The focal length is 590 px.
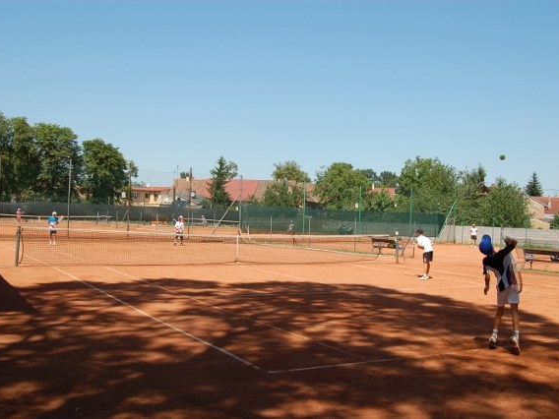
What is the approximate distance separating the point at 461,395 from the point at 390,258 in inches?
832

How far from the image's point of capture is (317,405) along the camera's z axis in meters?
5.89

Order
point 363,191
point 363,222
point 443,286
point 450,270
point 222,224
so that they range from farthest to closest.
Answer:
point 363,191 > point 222,224 > point 363,222 > point 450,270 > point 443,286

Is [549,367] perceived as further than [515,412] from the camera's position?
Yes

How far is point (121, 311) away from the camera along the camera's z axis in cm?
1087

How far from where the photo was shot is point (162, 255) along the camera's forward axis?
83.3 ft

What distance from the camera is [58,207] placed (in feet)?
165

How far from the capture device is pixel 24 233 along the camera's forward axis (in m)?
37.5

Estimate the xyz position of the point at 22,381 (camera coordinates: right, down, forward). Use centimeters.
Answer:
(-277, 185, 642)

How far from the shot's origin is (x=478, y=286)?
1743 cm

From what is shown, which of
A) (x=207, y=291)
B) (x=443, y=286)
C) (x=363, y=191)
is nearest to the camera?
(x=207, y=291)

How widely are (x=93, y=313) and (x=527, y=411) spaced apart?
746 centimetres

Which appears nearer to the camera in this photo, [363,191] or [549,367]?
[549,367]

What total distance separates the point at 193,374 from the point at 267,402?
1.28m

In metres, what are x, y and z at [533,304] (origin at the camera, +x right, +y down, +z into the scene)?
(6.01, 2.24, 13.88)

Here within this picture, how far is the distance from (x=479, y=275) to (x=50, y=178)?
6266cm

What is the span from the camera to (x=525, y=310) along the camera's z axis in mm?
12905

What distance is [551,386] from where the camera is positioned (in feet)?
22.6

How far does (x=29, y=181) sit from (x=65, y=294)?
65.5 meters

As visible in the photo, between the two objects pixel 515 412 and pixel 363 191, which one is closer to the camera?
pixel 515 412

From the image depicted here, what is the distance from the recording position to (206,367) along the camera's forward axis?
7.21 metres

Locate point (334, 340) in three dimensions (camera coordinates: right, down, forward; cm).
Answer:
(83, 200, 899)

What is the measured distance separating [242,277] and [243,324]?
7.34 m
